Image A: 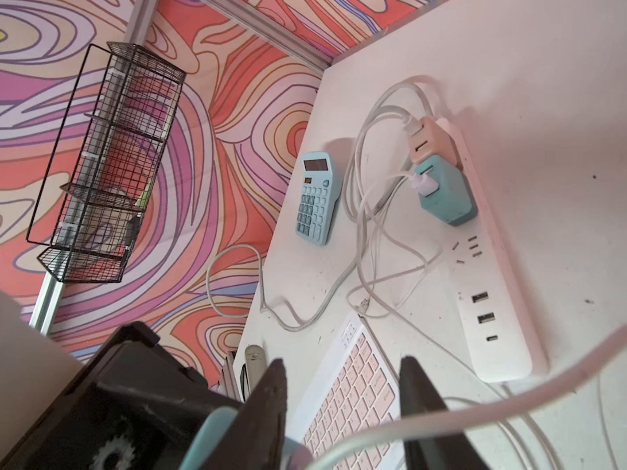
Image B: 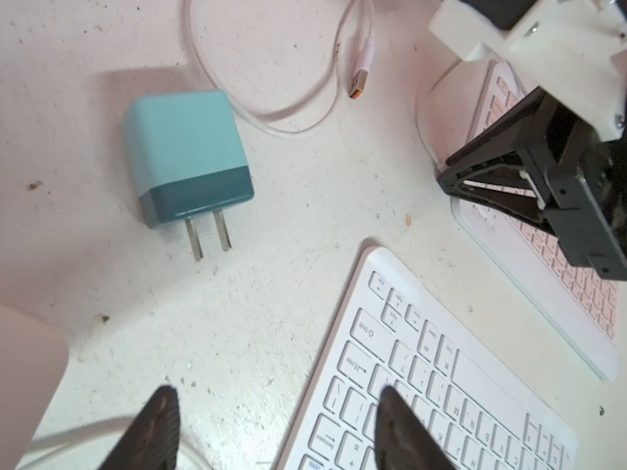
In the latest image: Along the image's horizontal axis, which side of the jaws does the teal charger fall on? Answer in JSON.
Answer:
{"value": "left"}
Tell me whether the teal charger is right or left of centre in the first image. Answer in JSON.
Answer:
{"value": "right"}
